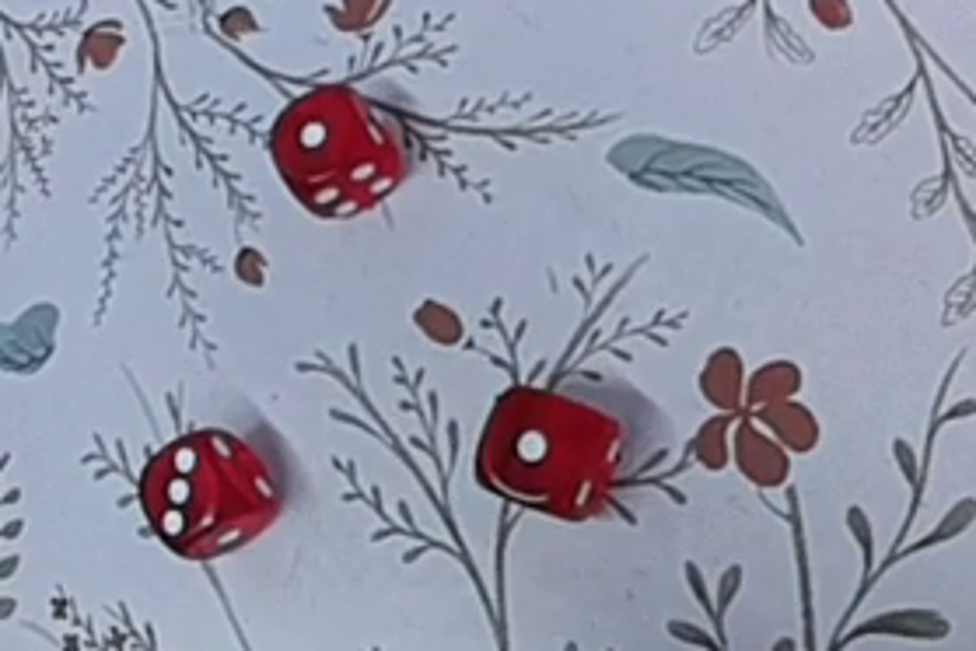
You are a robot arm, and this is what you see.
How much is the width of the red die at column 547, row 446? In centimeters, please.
Something like 1.9 cm.
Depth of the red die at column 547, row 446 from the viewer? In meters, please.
Around 0.159 m.
